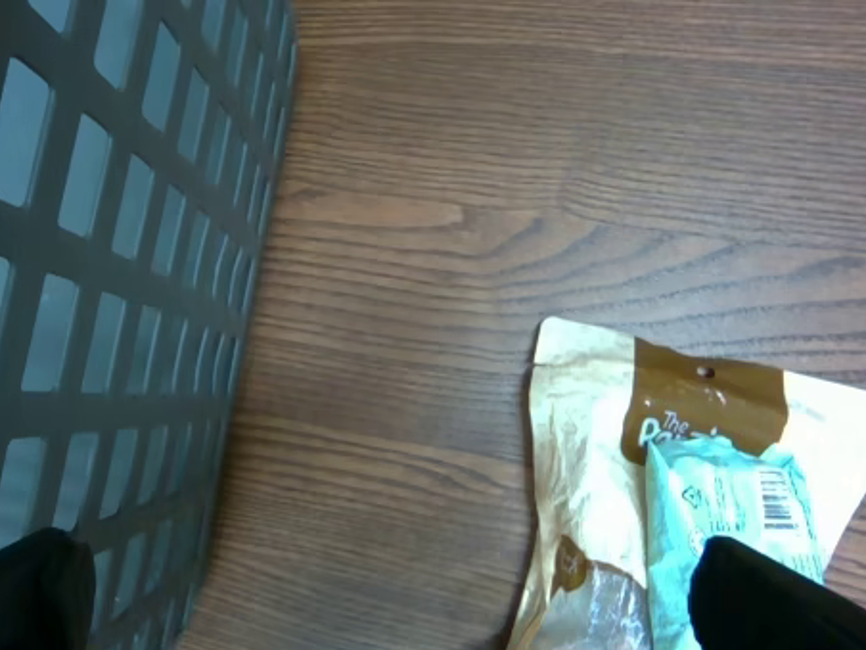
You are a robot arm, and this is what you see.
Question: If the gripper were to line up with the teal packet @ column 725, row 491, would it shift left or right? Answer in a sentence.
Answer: In this image, the teal packet @ column 725, row 491 sits on the gripper's right.

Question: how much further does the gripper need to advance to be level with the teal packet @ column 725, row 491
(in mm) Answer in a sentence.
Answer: Measured along the approach axis, the fingertips are short of the teal packet @ column 725, row 491 by 125 millimeters.

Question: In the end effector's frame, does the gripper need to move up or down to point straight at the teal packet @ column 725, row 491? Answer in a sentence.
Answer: In the gripper's frame, pointing straight at the teal packet @ column 725, row 491 requires the gripper to move down.

